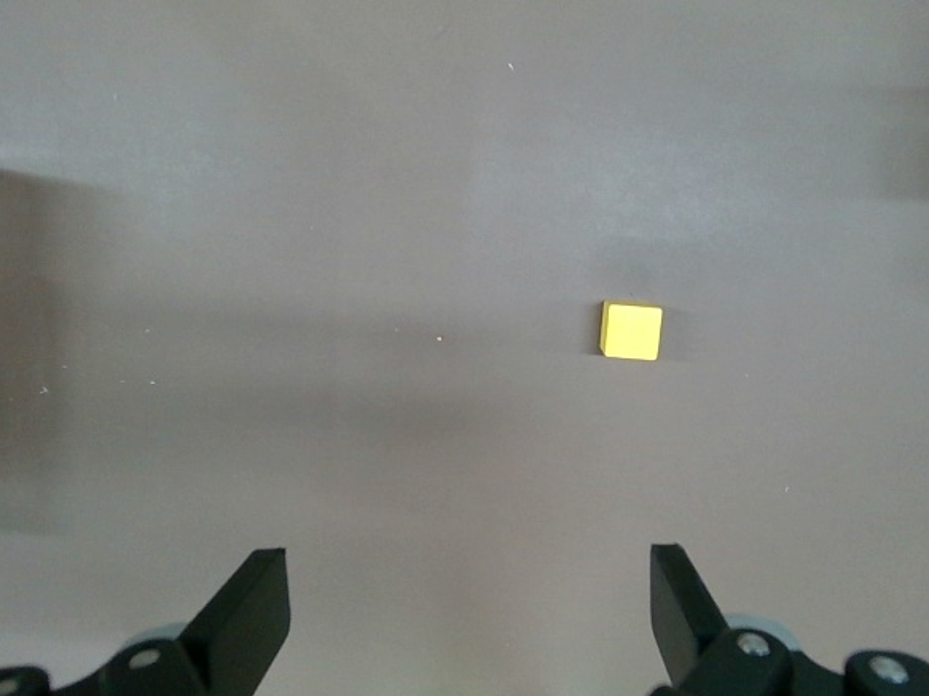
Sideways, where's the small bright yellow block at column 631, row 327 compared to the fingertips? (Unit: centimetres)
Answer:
12.7 centimetres right
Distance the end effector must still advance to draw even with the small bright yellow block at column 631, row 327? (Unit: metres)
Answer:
0.412 metres
